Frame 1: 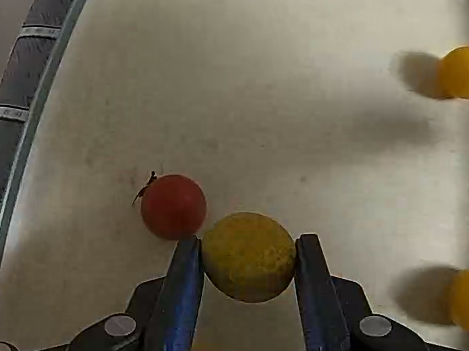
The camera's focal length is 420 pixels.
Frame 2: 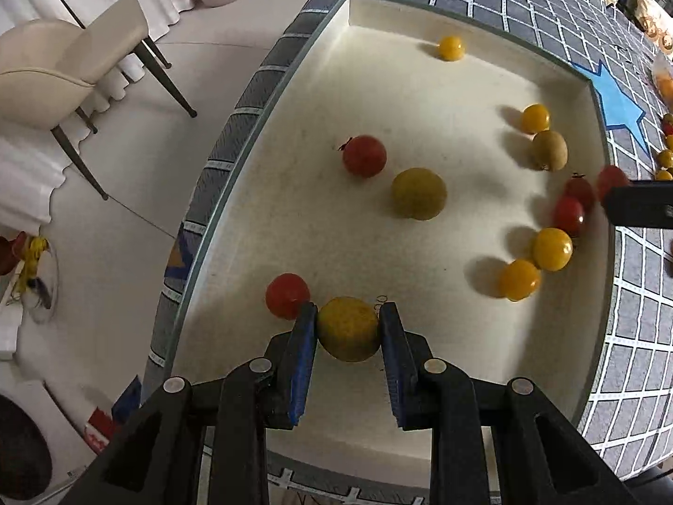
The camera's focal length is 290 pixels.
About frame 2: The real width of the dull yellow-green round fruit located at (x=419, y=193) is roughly 27 millimetres.
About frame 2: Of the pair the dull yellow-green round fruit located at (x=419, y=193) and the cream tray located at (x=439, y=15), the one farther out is the cream tray.
